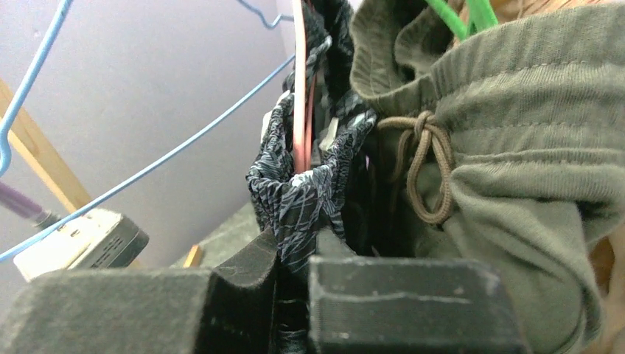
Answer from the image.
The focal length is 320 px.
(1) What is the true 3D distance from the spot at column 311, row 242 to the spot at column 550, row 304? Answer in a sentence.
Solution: The segment joining the spot at column 311, row 242 and the spot at column 550, row 304 has a length of 3.1 in.
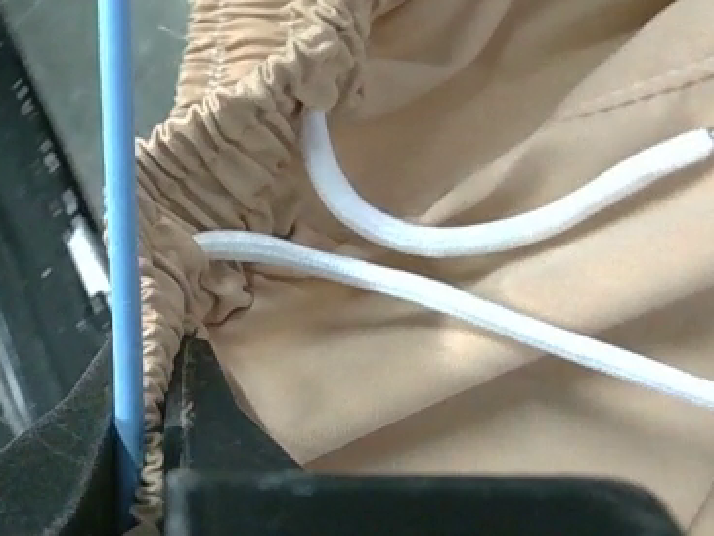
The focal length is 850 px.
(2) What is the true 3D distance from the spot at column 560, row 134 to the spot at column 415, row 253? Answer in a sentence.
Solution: The segment joining the spot at column 560, row 134 and the spot at column 415, row 253 has a length of 2.0 in.
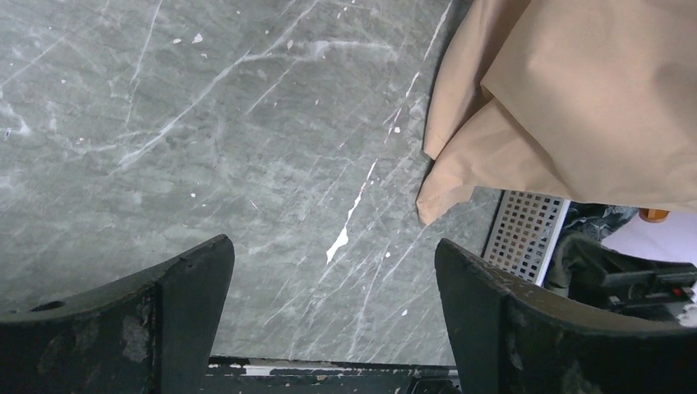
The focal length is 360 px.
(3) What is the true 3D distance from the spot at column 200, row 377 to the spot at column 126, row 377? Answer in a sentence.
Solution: The segment joining the spot at column 200, row 377 and the spot at column 126, row 377 has a length of 1.7 in.
